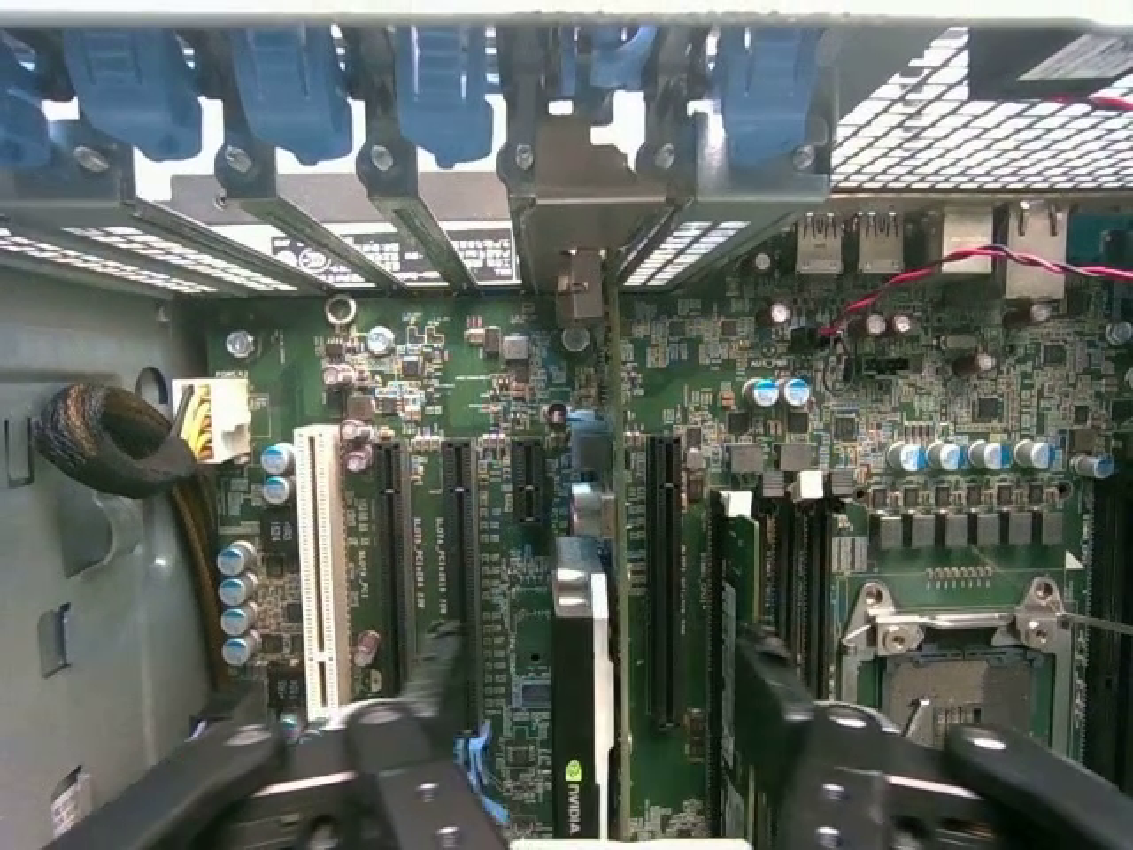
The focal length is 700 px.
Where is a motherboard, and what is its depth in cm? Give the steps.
Position in the image: (868, 491)
Endpoints: (227, 576), (1089, 538)
Size in pixels = √((1089 − 227)² + (576 − 538)²) = 863 px
Physical size ≈ 26.9 cm
Depth = focal length × physical size / size in pixels = 700 × 26.9 / 863 = 21.8 cm
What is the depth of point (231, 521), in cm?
21.1
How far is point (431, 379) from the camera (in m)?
0.211
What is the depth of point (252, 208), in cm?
10.6
